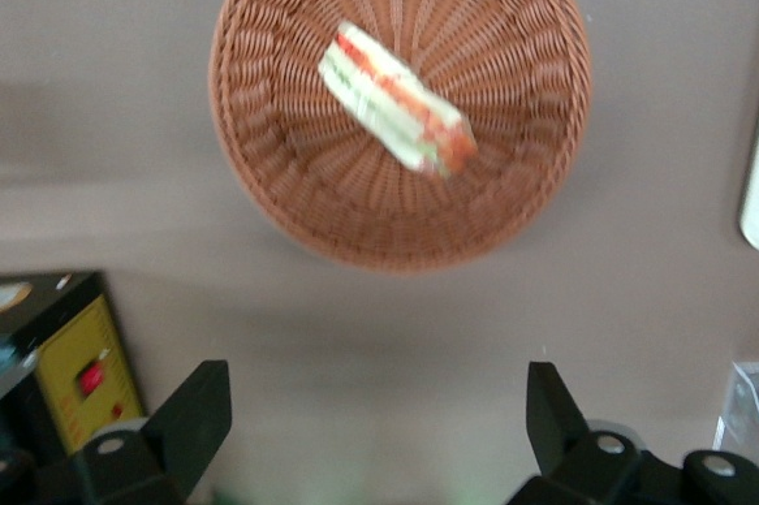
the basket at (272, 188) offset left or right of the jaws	left by 11.0 cm
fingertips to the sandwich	21.8 cm
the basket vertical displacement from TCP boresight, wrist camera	up by 2.4 cm
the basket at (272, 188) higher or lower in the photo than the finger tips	higher
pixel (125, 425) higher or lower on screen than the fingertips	lower
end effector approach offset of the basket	27.0 cm
